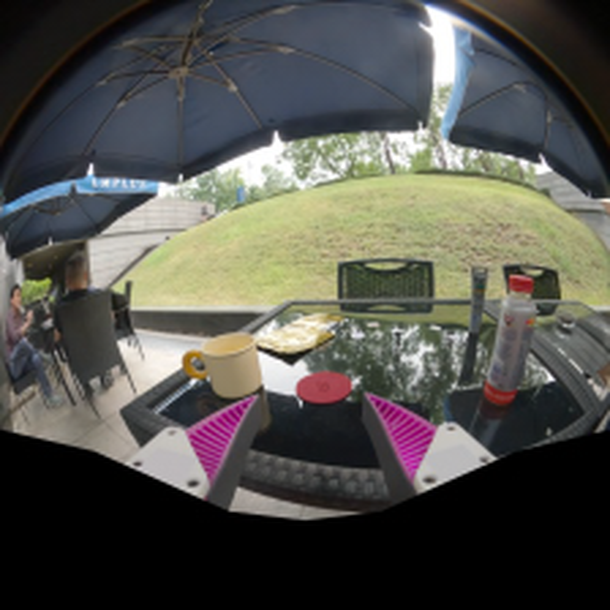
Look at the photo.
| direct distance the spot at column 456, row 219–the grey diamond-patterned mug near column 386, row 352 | not found |
| pixel of the beige cup | column 227, row 366 |
